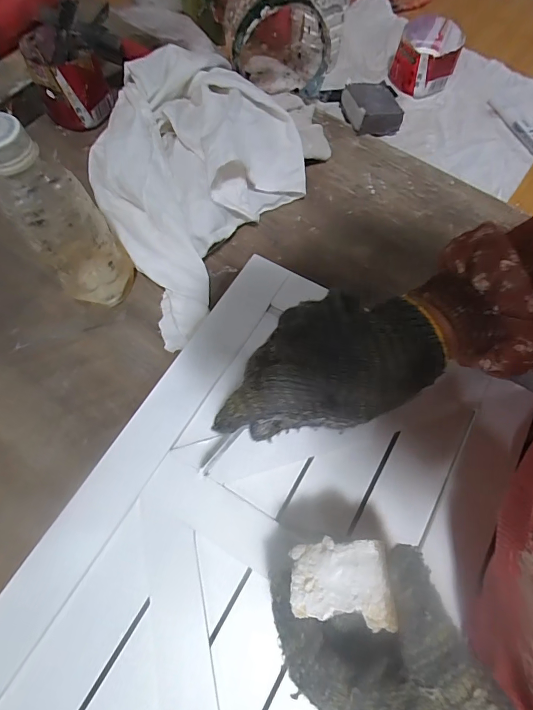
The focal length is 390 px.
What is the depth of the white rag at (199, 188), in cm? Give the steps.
Endpoints: (165, 46), (174, 352)
Real size ≈ 30.1 cm
Apparent size = sqrt((174 - 165)^2 + (352 - 46)^2) = 306 px
Distance from the camera = focal length * real size / apparent size = 390 * 30.1 / 306 = 38.4 cm
